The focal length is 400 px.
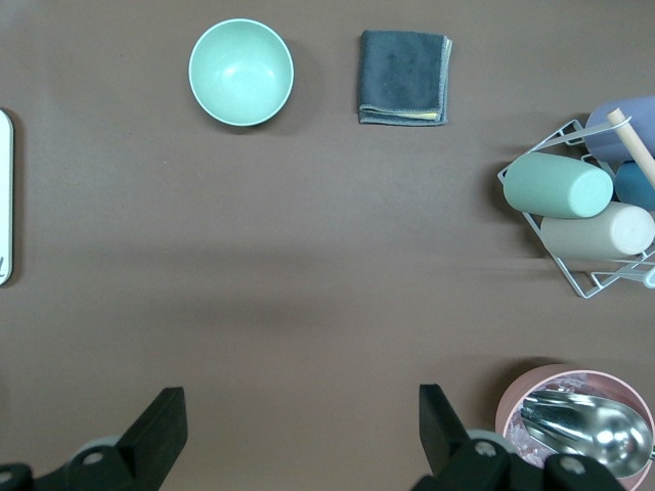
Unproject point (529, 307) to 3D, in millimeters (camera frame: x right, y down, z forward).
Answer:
(295, 89, 582)

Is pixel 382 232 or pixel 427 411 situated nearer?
pixel 427 411

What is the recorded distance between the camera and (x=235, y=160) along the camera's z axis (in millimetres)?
568

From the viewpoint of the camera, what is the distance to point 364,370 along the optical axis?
59.4 centimetres

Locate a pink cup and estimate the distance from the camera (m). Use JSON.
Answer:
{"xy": [511, 403], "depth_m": 0.523}

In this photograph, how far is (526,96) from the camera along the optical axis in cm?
55.4

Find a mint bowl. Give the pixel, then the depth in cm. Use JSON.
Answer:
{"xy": [239, 72], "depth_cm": 54.4}

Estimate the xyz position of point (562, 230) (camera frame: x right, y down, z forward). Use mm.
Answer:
(283, -20, 478)

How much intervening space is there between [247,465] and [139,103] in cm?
56.4

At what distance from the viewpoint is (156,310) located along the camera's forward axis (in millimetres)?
590

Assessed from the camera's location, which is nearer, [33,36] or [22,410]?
[33,36]

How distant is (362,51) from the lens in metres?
0.546

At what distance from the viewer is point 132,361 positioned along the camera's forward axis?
23.52 inches

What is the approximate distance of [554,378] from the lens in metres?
0.533

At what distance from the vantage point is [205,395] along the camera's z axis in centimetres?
60.0

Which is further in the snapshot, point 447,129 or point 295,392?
point 295,392

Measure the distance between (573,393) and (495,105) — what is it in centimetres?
41.0

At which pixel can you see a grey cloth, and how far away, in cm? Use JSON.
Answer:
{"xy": [403, 76], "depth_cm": 54.1}

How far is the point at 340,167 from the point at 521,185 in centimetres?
23.8

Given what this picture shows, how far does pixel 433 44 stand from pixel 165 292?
0.519 metres
